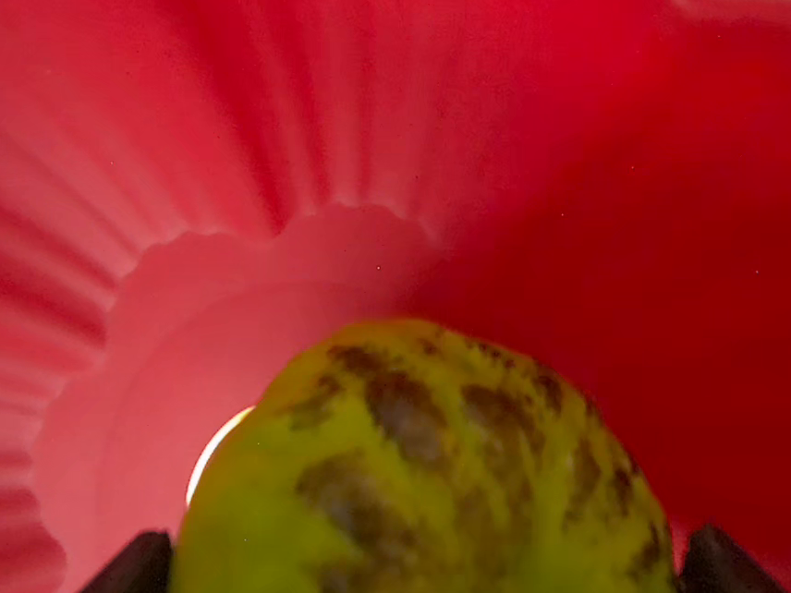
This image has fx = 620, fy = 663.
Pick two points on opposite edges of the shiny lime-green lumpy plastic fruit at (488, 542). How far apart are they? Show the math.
Real size ≈ 6.4 cm
Opposite edges: (179, 542), (671, 542)
Apparent size = 671 − 179 = 492 px
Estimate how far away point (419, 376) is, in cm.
7.8
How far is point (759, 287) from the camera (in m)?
0.100
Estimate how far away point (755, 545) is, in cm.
10.7
